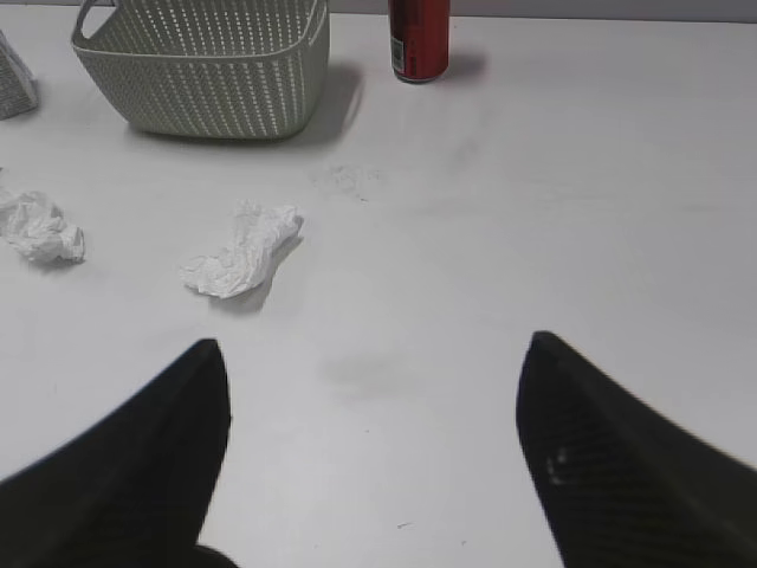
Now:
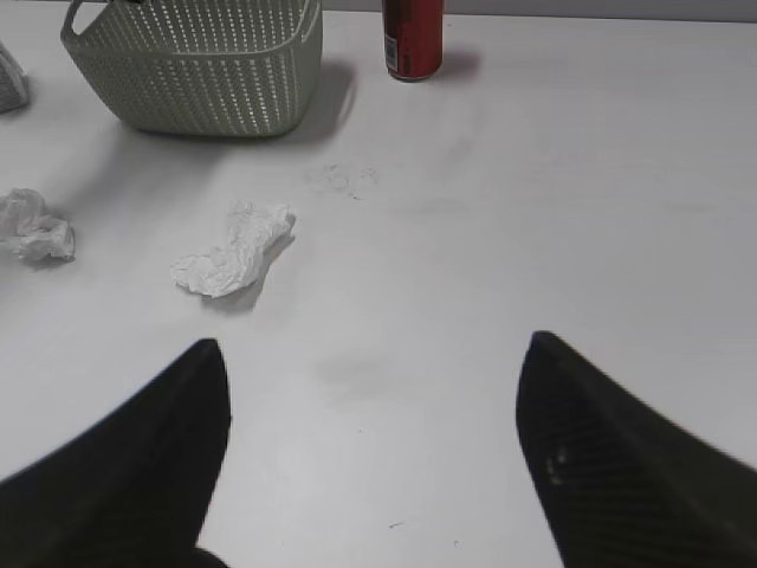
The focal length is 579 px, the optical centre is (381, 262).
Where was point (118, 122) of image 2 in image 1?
[127, 125]
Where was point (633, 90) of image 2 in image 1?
[640, 91]
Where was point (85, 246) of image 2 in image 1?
[93, 248]
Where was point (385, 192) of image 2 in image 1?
[391, 193]
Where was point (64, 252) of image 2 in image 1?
[74, 254]
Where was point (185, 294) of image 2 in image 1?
[193, 294]
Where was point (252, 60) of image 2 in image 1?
[260, 63]
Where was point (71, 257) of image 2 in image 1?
[81, 259]
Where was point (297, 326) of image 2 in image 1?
[304, 327]
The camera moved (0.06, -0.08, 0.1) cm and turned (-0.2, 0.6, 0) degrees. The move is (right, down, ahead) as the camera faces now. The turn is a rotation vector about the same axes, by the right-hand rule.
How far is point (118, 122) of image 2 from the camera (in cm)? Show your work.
In image 1: (127, 125)
Lens distortion: small
Without the rotation = (127, 125) rotated by (0.2, -0.6, 0) degrees = (120, 122)
Disparity in x = 120 - 118 = 2 px, too small to triangulate
Depth ≈ 54.3 cm
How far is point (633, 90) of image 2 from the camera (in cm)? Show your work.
In image 1: (640, 91)
Lens distortion: small
Without the rotation = (640, 91) rotated by (0.2, -0.6, 0) degrees = (633, 90)
Disparity in x = 633 - 633 = 0 px, too small to triangulate
Depth ≈ 52.3 cm
